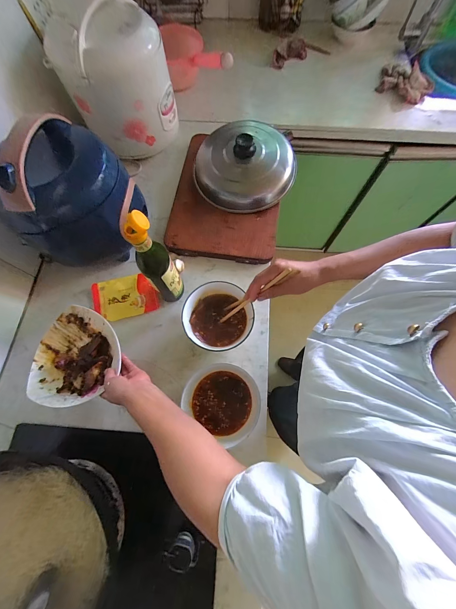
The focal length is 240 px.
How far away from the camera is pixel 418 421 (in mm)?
168

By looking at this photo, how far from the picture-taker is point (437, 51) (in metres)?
0.936

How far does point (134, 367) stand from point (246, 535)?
34.1 centimetres

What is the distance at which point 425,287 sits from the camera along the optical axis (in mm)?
229

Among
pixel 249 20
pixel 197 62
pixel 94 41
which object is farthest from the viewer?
pixel 249 20

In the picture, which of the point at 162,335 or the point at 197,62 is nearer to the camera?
the point at 162,335

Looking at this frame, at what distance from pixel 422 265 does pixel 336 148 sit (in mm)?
786

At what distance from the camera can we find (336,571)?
14.6cm

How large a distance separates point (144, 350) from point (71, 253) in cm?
24.8

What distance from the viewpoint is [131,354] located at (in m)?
0.539

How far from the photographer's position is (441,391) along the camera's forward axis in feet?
0.550

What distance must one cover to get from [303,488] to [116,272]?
1.877 ft

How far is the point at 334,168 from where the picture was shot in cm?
125.8

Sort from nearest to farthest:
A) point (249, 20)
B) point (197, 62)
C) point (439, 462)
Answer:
point (439, 462)
point (197, 62)
point (249, 20)

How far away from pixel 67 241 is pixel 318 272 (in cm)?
46.1

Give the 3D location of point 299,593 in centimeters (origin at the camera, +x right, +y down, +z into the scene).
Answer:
(4.6, 18.9, 16.2)

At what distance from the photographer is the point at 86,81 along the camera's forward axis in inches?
19.90

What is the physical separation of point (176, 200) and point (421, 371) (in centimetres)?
62.1

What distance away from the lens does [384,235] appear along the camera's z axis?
4.028 ft

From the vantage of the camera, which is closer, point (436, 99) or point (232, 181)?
point (232, 181)

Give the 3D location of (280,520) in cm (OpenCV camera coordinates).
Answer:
(4.1, 16.9, 19.3)

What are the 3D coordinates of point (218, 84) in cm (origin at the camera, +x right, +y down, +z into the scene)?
(-3.3, -71.6, 76.1)

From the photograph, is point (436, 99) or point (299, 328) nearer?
point (436, 99)
